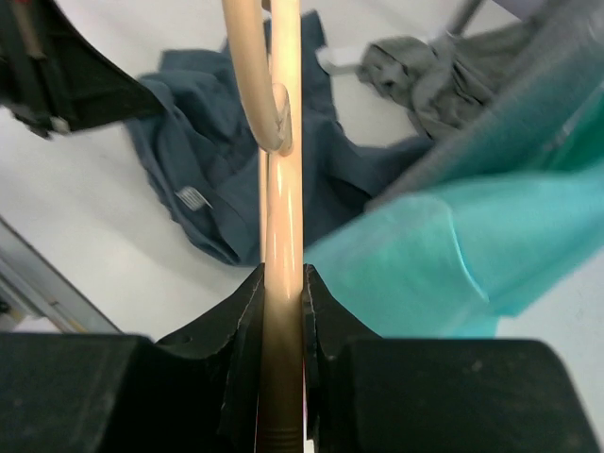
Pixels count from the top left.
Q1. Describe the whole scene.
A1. Black gripper jaws hold a light-coloured wooden piece that looks like part of a hanger. Behind it, crumpled dark blue and grey cloth lies on a white surface, with teal and grey fabric on the right. Another black pointed device reaches in from the left.

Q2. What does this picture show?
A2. A black gripper holds a smooth wooden piece above a white surface with several pieces of fabric around it.

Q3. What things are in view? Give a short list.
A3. Black gripper jaws, light wooden piece, dark blue, teal and grey fabric, white surface

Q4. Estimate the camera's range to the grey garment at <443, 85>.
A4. 0.47 m

